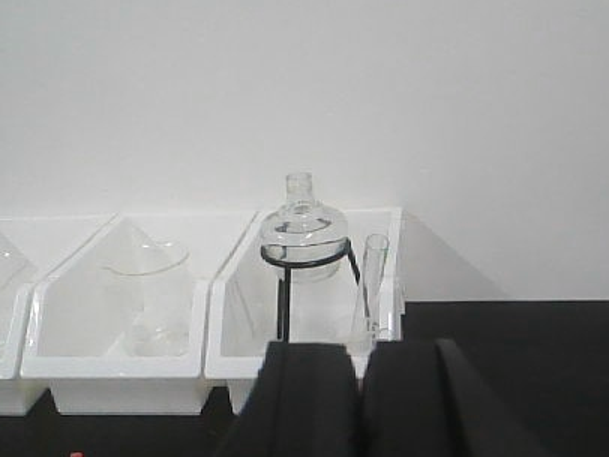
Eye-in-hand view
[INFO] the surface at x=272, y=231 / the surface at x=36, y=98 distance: 0.324 metres
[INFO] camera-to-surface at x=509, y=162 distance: 0.738 metres
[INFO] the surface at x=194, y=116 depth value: 0.777 metres
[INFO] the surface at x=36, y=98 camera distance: 0.797 metres
